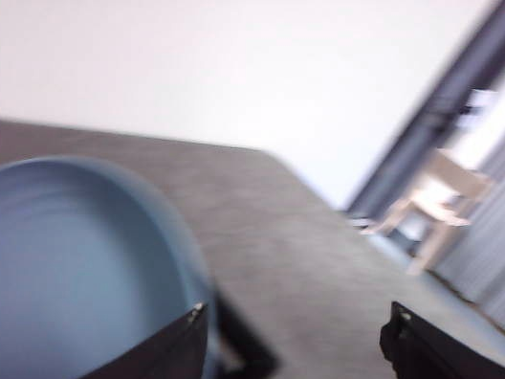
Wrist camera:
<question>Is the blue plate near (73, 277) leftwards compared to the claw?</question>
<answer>yes</answer>
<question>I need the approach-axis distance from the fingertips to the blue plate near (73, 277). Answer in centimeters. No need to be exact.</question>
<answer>Estimated 10 centimeters.</answer>
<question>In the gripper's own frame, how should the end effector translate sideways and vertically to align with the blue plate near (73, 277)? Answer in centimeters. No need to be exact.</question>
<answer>It's 12 centimeters to the left and 4 centimeters down.</answer>
